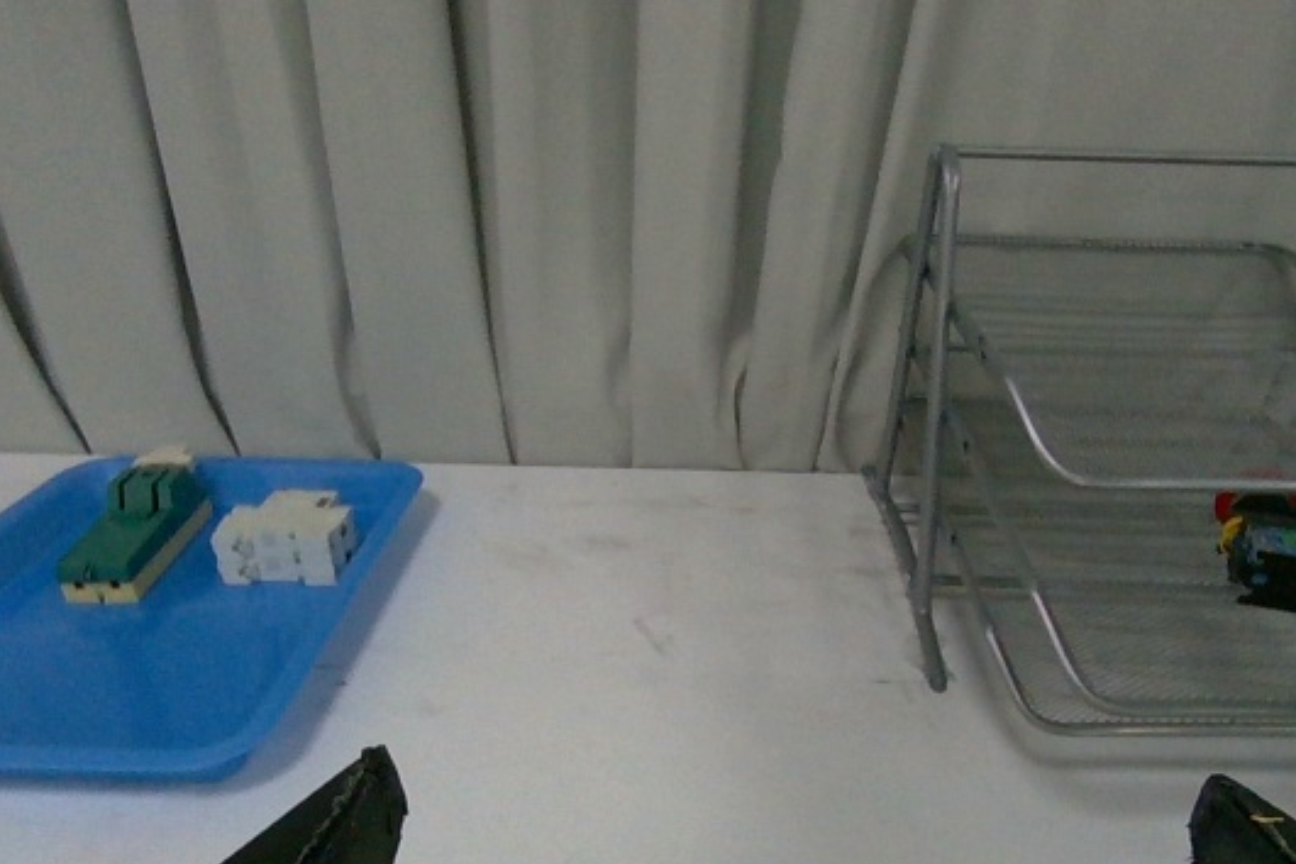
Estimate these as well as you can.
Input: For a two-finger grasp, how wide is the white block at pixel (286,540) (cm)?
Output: 8.3 centimeters
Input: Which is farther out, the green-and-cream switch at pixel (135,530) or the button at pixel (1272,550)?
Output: The green-and-cream switch
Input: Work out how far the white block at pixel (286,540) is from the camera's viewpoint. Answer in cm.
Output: 59.2 centimeters
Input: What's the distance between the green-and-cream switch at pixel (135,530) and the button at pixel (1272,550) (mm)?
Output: 635 millimeters
